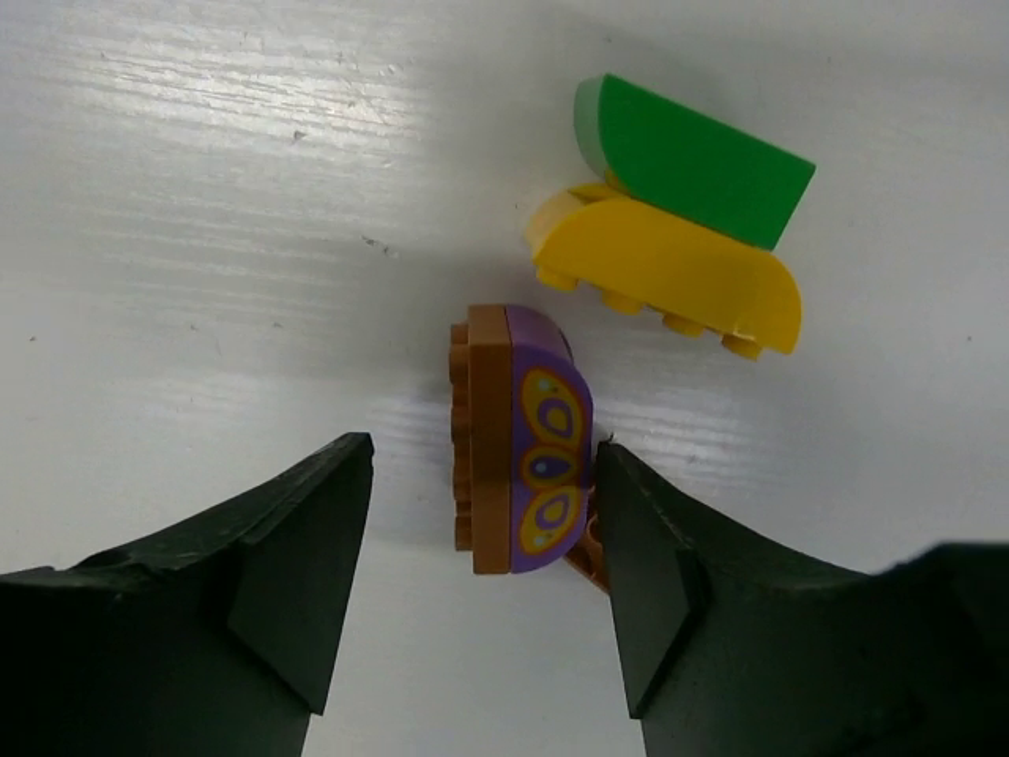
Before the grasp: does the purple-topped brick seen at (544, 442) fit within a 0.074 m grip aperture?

Yep

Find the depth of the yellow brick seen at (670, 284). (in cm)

About 13.3 cm

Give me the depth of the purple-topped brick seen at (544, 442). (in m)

About 0.145 m

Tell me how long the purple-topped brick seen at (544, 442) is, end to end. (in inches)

About 2.6 in

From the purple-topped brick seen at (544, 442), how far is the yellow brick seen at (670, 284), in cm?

About 4.5 cm

